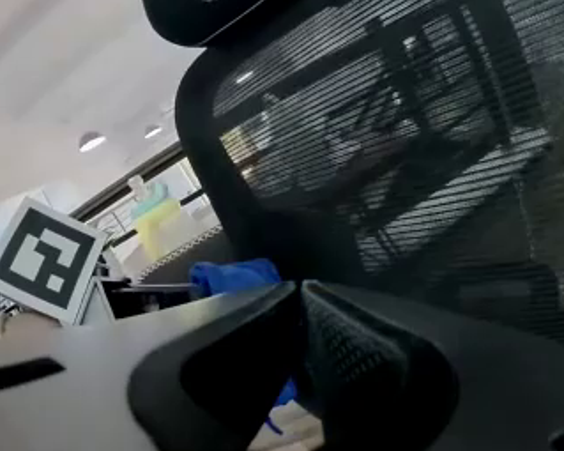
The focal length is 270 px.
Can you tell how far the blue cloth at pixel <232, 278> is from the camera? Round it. ~24 centimeters
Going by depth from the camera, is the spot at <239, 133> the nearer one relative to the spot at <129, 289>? no
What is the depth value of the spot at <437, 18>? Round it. ~11 centimeters
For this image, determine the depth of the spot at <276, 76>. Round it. ~20 centimeters
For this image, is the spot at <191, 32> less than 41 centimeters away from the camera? yes
